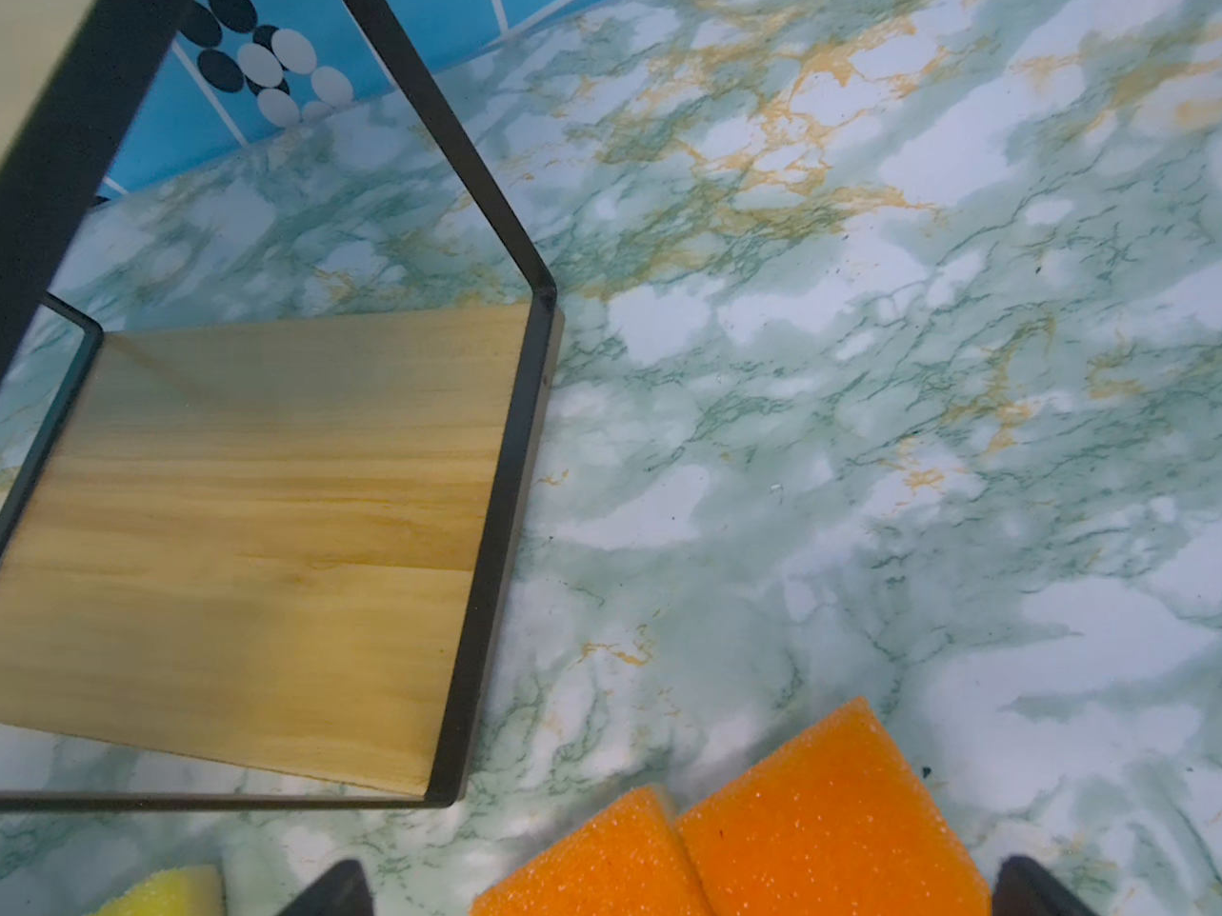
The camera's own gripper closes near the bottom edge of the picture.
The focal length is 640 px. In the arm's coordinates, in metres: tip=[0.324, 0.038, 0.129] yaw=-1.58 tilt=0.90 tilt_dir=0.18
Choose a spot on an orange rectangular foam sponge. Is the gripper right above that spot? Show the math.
Orange rectangular foam sponge: at (849, 894)
Spot straight below the gripper: (754, 859)
Gap right in the image: about 0.025 m
Gap up in the image: about -0.008 m
Image right, in the arm's axes = (cos(yaw), sin(yaw)) = (cos(-1.58), sin(-1.58)) = (-0.009, -1.000)
Image up, in the arm's axes = (-sin(yaw), cos(yaw)) = (1.000, -0.009)
Move = gap right * image right + gap up * image up = 0.025 * (-0.009, -1.000) + (-0.008) * (1.000, -0.009) = (-0.008, -0.025) m
New position = tip + move = (0.324, 0.038) + (-0.008, -0.025) = (0.316, 0.013) m
Distance to move = sqrt((-0.008)^2 + (-0.025)^2) = 0.026 m
Lined up (within 0.02 m)? 0.026 >= 0.02, so no
